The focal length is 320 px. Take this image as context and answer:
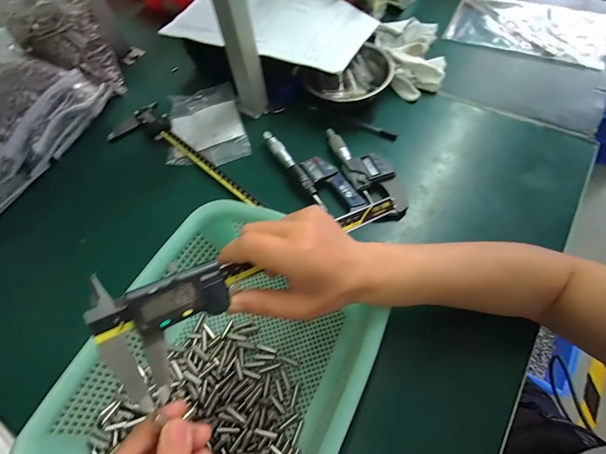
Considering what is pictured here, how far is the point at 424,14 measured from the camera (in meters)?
0.902

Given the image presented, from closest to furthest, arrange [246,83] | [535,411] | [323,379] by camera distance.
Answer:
[323,379], [535,411], [246,83]

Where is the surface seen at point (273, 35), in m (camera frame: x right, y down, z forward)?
(-0.045, -0.290, 0.492)

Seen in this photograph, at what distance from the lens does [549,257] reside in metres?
0.286

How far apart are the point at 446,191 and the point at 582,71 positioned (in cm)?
33.9

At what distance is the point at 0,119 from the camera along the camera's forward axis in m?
0.430

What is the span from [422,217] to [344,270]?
21.0 cm

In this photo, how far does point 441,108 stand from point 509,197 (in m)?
0.172

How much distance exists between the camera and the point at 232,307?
0.716ft

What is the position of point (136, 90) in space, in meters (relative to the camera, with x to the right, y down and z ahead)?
(-0.300, -0.247, 0.586)

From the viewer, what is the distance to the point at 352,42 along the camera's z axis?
472mm

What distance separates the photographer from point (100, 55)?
53.7 centimetres

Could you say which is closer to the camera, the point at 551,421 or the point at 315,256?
the point at 315,256

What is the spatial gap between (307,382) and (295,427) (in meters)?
0.040

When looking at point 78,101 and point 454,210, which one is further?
point 78,101

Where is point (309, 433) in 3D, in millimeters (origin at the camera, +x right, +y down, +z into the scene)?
(6, 185, 291)

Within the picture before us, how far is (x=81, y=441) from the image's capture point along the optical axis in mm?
292

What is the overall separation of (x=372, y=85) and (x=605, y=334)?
401 mm

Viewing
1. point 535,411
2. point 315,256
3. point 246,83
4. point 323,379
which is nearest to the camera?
point 315,256

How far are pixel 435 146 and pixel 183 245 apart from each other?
354 mm

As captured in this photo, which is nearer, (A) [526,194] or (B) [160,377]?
(B) [160,377]

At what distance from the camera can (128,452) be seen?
19.6cm

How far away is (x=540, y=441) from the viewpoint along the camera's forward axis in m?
0.334
